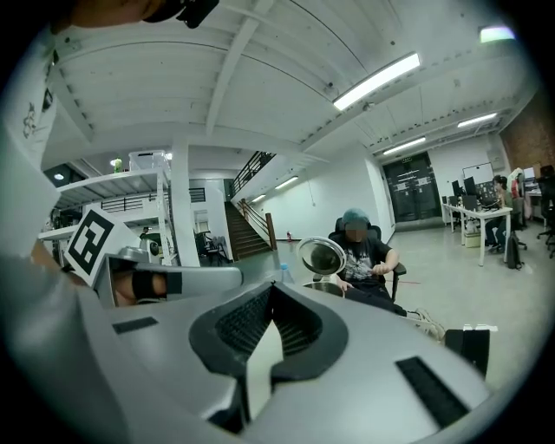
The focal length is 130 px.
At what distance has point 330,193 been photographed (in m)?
3.693

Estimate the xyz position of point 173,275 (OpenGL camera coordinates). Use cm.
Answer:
(-8.9, -4.9, -9.3)

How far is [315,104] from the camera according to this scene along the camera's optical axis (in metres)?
1.630

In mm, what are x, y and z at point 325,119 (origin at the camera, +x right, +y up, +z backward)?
(926, 1865, -1987)

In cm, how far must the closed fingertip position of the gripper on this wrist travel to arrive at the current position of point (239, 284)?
4.6

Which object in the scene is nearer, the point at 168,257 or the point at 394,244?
the point at 168,257

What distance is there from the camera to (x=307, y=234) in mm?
4697

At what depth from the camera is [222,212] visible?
365.7 cm

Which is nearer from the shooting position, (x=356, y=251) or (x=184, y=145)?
(x=356, y=251)

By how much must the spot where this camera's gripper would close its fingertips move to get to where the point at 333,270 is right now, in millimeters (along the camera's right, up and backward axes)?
(156, -77, -203)

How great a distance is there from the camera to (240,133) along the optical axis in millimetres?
2031

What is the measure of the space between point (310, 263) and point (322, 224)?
4.018 meters

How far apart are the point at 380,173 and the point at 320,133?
2817mm

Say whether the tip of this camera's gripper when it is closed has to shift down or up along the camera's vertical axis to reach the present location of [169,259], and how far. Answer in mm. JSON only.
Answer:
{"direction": "down", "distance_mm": 297}

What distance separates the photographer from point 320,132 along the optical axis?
229.1cm

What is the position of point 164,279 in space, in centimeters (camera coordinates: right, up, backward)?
(-9.9, -5.3, -8.9)

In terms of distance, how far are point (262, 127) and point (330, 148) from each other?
204.8 centimetres

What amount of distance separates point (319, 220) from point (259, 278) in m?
2.787

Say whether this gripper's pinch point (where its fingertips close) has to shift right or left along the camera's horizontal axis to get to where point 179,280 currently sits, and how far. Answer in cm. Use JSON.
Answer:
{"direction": "left", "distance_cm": 7.7}

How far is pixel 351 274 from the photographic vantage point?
34.99 inches

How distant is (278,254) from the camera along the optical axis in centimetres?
375.1

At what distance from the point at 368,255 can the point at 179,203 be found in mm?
2052

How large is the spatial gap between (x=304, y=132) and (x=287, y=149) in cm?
51.3

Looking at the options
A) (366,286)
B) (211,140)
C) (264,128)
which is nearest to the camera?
(366,286)

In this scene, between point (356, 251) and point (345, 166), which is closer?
point (356, 251)

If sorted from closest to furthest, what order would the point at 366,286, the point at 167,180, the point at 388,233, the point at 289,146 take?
1. the point at 366,286
2. the point at 167,180
3. the point at 289,146
4. the point at 388,233

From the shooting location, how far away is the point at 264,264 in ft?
9.869
